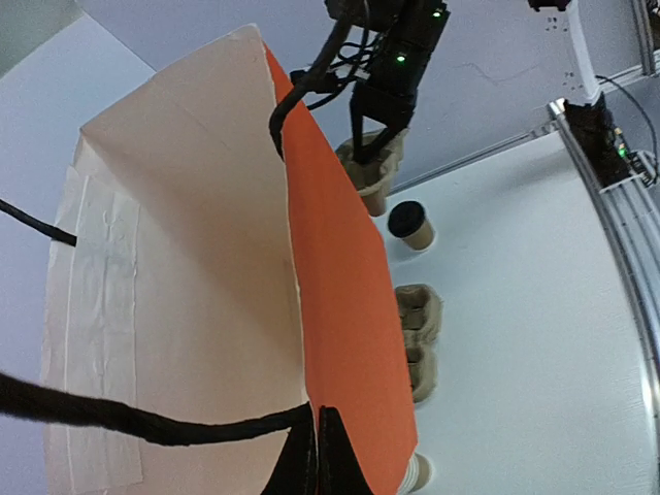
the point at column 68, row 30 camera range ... 559 mm
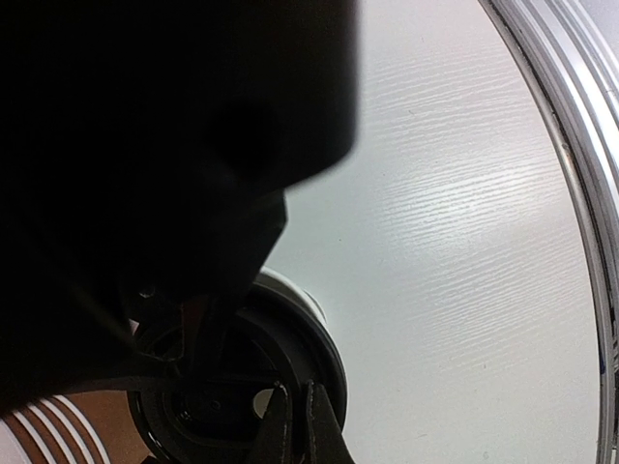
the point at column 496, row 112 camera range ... 210 mm
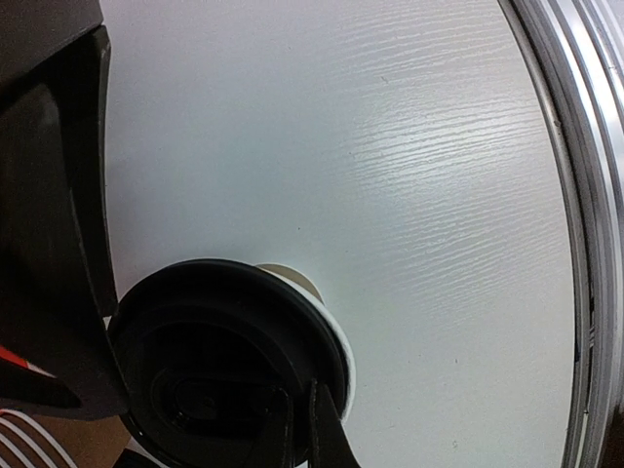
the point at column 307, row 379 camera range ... 90 mm
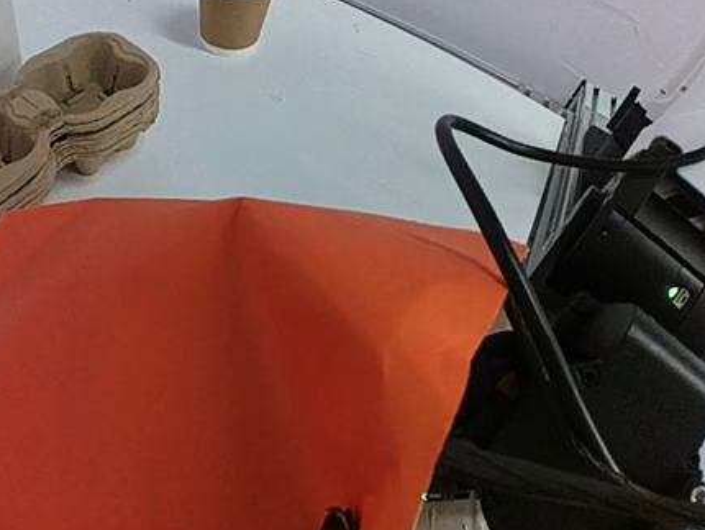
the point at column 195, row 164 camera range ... 468 mm
